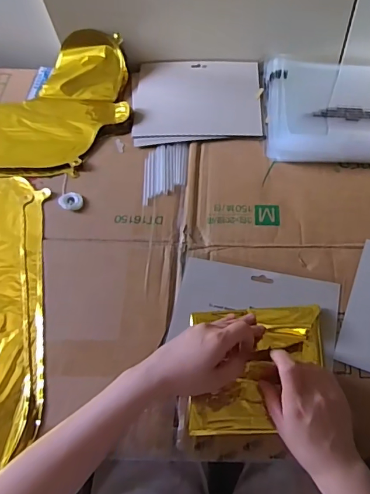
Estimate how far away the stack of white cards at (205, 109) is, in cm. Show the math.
Edge pixels: (131, 105), (260, 94)
True span: about 20.2 cm
Apparent span = sqrt((260 - 131)^2 + (105 - 94)^2) = 129 px
Focal length: about 430 px
Depth = focal length * true span / apparent span = 430 * 20.2 / 129 = 67.3 cm
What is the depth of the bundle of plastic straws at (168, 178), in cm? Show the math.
Edge pixels: (186, 143), (143, 204)
True span: about 10.8 cm
Apparent span = sqrt((186 - 143)^2 + (204 - 143)^2) = 75 px
Depth = focal length * true span / apparent span = 430 * 10.8 / 75 = 61.9 cm
